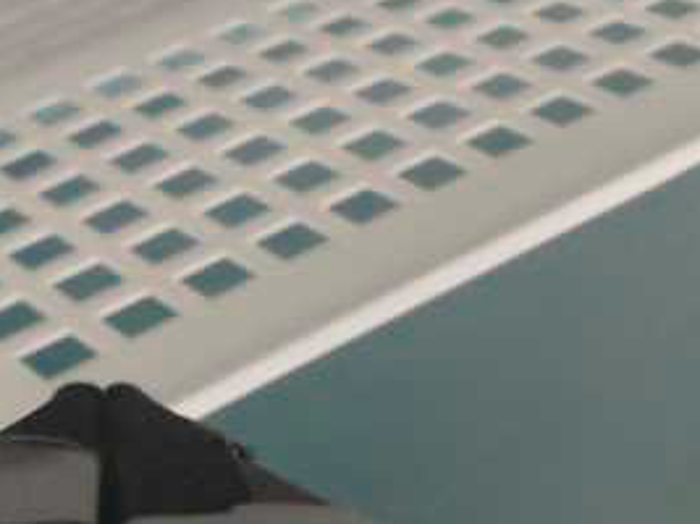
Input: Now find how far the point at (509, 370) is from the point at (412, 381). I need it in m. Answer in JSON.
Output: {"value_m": 0.037}
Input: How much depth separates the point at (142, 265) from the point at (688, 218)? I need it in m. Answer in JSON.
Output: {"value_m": 0.223}
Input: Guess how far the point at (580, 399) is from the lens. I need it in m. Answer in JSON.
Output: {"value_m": 0.491}
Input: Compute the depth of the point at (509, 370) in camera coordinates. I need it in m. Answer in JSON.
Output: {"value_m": 0.469}
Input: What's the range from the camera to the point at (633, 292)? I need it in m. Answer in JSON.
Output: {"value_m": 0.492}
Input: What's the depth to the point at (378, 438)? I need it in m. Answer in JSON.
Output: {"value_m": 0.442}
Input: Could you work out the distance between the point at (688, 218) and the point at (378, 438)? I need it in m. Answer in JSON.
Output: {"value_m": 0.120}
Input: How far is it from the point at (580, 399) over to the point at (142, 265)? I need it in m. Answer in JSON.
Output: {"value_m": 0.242}
